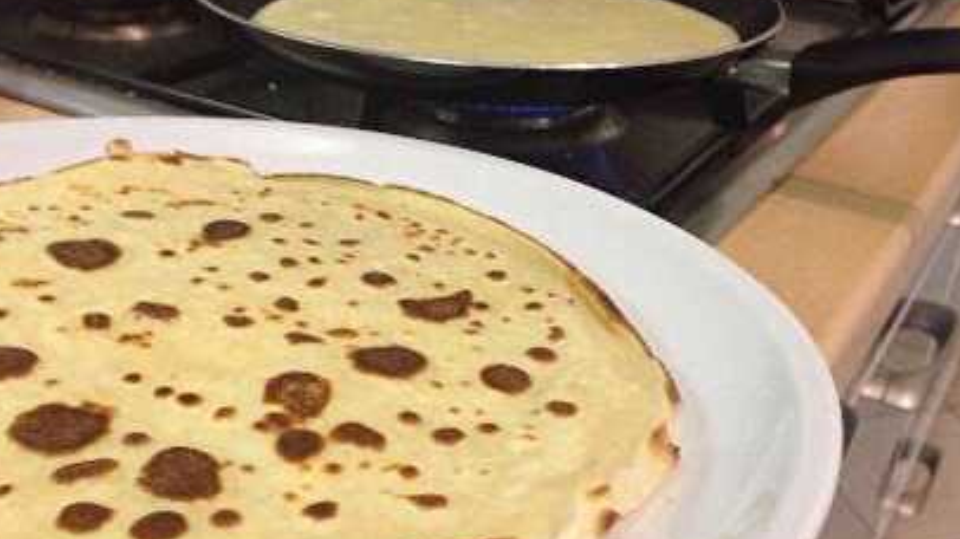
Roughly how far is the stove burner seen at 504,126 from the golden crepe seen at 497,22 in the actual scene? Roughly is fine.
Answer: approximately 4 inches
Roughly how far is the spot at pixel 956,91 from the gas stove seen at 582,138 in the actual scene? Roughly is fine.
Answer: approximately 9 inches
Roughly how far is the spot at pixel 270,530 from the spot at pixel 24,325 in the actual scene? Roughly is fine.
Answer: approximately 5 inches
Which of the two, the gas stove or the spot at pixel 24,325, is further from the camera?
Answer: the gas stove
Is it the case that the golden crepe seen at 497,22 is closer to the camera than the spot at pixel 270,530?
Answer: nope
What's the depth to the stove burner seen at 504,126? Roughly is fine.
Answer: approximately 31 inches
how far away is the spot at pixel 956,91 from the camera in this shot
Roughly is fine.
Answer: approximately 35 inches
